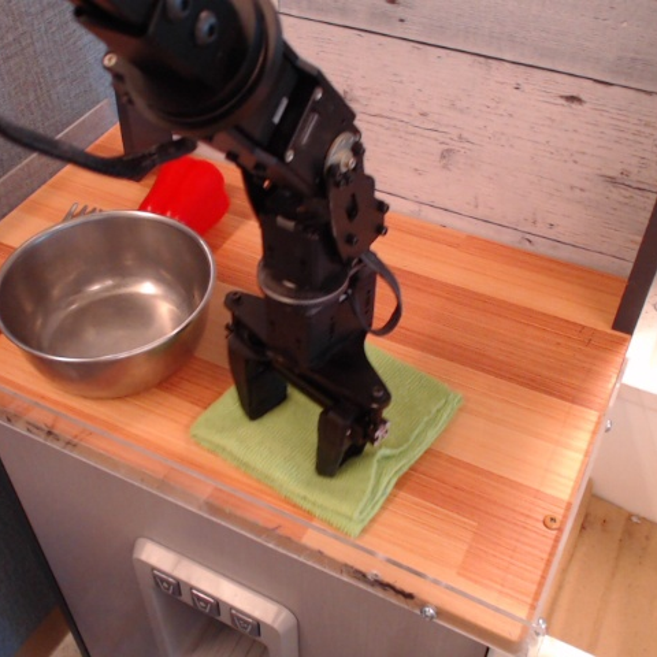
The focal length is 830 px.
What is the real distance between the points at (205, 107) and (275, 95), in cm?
3.8
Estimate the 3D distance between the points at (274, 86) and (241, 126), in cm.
1.7
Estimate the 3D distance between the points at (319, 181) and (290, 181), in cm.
1.6
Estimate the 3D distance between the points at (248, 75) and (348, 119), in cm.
7.3
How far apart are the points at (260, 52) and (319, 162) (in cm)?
6.6
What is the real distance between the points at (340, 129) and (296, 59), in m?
0.034
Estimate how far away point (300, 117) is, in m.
0.265
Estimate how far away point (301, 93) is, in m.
0.266
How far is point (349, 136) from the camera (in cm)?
29.3
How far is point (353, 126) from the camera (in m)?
0.294
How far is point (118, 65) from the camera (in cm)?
24.8
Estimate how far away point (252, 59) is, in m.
0.227
